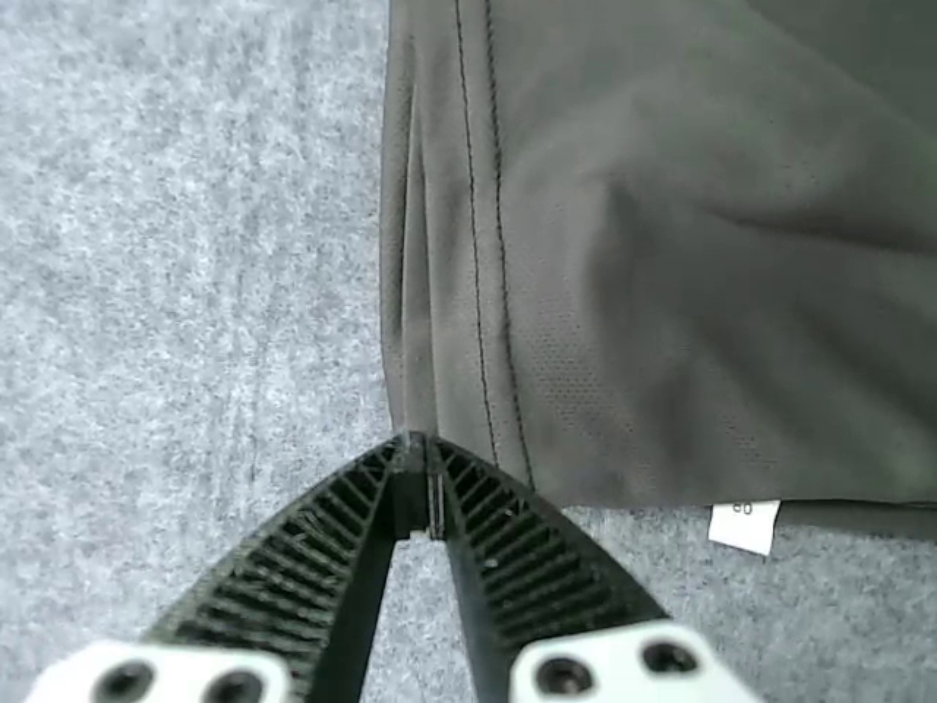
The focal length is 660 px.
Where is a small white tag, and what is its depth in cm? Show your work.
Pixel: (744, 525)
Edges: (712, 516), (773, 529)
Apparent size = √((773 − 712)² + (529 − 516)²) = 62 px
Real size ≈ 1.5 cm
Depth = focal length × real size / apparent size = 660 × 1.5 / 62 = 16.0 cm
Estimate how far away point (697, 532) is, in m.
0.163
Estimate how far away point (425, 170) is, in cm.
15.5
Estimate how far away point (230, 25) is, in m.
0.161
